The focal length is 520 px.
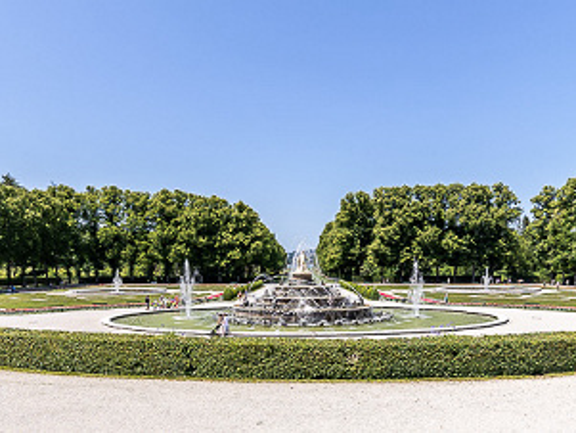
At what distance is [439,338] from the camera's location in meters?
13.4

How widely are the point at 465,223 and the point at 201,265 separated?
115ft

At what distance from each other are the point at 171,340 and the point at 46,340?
3650 millimetres

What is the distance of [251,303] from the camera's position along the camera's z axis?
25.4 meters

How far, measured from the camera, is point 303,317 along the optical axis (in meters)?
22.7

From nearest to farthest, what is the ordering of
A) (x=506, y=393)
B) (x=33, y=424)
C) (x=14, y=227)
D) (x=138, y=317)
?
(x=33, y=424) < (x=506, y=393) < (x=138, y=317) < (x=14, y=227)

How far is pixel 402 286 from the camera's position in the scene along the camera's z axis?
57777 mm

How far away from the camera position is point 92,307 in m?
32.5

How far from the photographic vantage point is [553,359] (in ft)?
43.5

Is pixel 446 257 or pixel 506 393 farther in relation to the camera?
pixel 446 257

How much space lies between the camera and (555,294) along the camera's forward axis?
150 ft

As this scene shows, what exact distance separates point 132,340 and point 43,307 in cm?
2200

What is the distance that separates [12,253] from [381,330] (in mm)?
52869

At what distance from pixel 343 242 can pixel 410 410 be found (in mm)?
61821

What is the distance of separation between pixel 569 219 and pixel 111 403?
61100mm

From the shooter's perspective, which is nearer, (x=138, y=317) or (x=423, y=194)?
(x=138, y=317)

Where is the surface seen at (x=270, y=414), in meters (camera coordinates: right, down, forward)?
(-0.31, 3.79, 10.02)

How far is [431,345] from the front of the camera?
509 inches

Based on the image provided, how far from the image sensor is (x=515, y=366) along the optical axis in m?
13.1

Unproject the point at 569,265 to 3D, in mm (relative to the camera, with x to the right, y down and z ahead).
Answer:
(32847, 5656, 59849)

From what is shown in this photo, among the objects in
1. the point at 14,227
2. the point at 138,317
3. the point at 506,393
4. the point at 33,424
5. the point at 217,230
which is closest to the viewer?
the point at 33,424

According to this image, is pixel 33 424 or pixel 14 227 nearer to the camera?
pixel 33 424

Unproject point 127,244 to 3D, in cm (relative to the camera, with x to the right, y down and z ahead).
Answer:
(-2152, 371, 7097)
